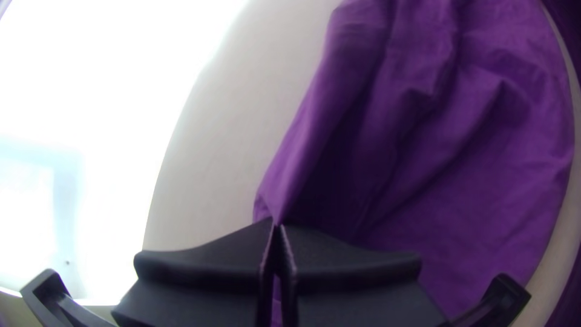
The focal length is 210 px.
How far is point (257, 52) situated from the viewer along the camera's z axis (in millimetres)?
229

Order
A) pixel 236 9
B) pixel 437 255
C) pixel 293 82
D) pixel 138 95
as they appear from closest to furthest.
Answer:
pixel 437 255 < pixel 293 82 < pixel 236 9 < pixel 138 95

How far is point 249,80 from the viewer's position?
225mm

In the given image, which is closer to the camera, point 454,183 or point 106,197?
point 454,183

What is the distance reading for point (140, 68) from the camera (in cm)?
33.8

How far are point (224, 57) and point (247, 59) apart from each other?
0.191 feet

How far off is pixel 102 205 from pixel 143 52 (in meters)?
0.37

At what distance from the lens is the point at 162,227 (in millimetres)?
295

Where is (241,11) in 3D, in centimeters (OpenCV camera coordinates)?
(-5.8, -26.6, 28.0)

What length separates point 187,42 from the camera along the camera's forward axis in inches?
14.91

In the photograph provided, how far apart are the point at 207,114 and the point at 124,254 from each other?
20.67 inches

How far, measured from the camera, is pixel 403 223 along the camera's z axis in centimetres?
11.2

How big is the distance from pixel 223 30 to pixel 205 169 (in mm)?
248

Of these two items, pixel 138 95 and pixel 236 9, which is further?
pixel 138 95

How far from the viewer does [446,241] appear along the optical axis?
0.09m

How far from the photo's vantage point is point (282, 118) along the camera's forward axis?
0.613ft

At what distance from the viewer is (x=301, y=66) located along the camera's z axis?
0.18 m

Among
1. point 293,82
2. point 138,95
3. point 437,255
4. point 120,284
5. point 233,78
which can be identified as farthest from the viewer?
point 120,284

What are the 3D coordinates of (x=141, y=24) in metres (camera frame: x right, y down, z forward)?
(-0.278, -0.297, 0.290)

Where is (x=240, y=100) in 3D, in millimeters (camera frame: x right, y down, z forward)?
(-40, -77, 228)

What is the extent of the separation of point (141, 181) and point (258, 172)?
1.317 feet

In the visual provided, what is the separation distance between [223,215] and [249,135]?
8.8 cm
